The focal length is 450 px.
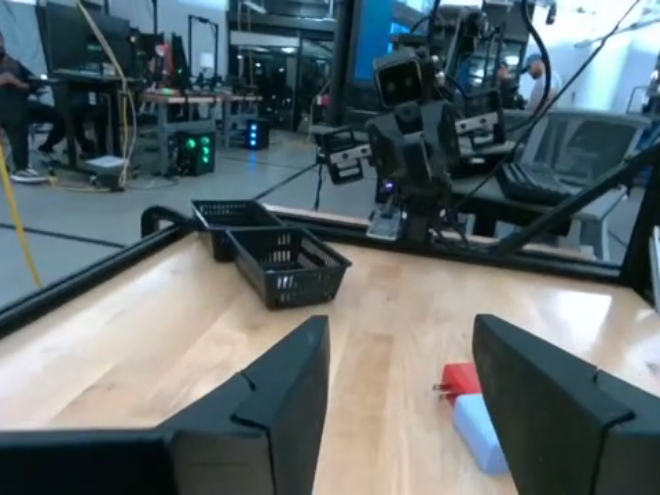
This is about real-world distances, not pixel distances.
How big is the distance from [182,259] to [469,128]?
0.418m

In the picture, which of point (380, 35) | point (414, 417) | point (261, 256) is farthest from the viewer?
point (380, 35)

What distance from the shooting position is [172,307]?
0.503 metres

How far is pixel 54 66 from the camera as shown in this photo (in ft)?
12.593

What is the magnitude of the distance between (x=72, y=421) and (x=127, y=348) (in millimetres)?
97

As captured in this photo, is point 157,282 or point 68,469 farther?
point 157,282

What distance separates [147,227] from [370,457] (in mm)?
563

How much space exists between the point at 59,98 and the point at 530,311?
4.525 m

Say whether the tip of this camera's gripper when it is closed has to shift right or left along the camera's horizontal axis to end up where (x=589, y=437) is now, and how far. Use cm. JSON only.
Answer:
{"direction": "right", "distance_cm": 1.9}

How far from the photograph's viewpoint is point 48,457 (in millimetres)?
36

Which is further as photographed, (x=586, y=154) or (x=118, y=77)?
(x=118, y=77)

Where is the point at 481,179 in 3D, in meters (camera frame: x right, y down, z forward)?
(0.375, -0.168, 1.075)

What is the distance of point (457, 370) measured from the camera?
397 mm

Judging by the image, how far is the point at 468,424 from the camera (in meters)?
0.338

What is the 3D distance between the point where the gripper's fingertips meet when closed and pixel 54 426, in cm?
32.2

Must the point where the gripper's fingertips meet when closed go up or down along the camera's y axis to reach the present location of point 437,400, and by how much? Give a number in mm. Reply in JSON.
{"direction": "down", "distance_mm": 116}

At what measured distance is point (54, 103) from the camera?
4.117 meters

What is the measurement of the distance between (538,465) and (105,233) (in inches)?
132.12

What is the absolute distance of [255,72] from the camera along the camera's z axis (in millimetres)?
5474

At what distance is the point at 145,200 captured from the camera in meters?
3.871

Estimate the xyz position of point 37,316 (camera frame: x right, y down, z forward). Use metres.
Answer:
(-0.288, 0.069, 0.454)

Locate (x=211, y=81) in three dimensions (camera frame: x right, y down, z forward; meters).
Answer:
(-1.335, -1.872, 5.121)

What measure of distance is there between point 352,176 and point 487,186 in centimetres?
63.4

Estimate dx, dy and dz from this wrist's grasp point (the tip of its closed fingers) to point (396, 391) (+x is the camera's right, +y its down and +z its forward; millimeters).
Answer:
(43, 109, 286)

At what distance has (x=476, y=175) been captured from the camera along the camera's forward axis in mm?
1097

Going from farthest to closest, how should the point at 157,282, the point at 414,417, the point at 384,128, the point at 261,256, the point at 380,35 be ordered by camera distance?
the point at 380,35
the point at 261,256
the point at 157,282
the point at 384,128
the point at 414,417

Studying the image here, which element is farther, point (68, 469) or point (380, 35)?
point (380, 35)
